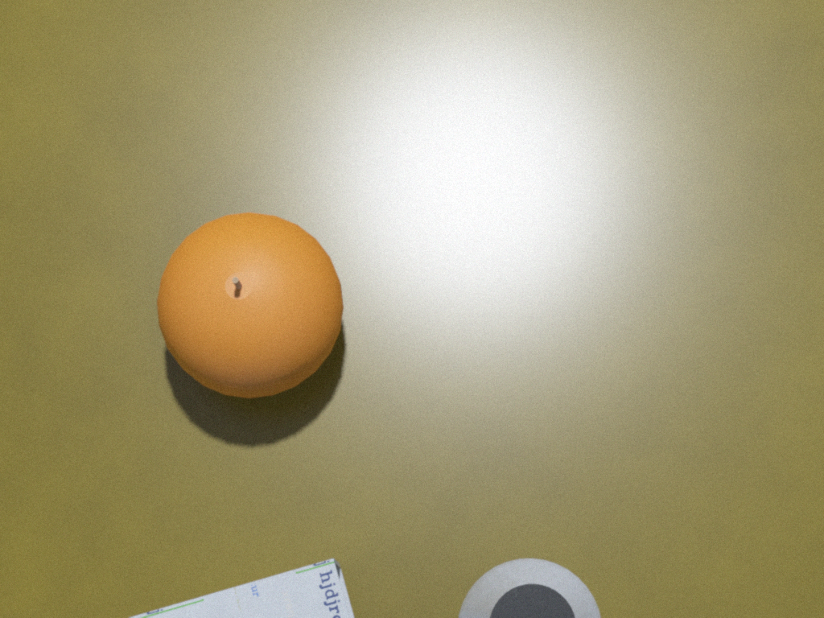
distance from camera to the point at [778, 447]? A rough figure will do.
727 mm.
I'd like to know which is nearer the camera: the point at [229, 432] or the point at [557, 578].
The point at [557, 578].
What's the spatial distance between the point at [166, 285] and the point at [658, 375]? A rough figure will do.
210 mm.
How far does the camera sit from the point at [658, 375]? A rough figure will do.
735 mm.
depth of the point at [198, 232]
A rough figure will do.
699 mm.
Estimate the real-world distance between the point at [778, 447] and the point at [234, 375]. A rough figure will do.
229 mm.
